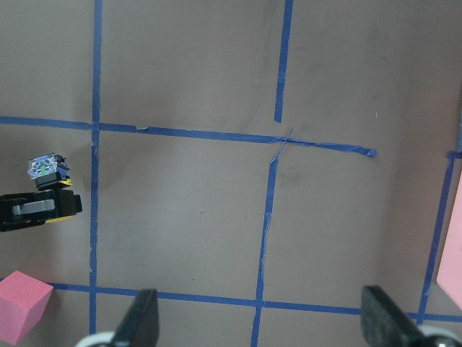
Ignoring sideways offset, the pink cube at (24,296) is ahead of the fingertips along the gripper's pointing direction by 0.27 metres.
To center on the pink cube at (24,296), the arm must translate left.
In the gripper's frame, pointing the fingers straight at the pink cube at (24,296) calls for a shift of 0.29 metres to the left and 0.14 metres down.
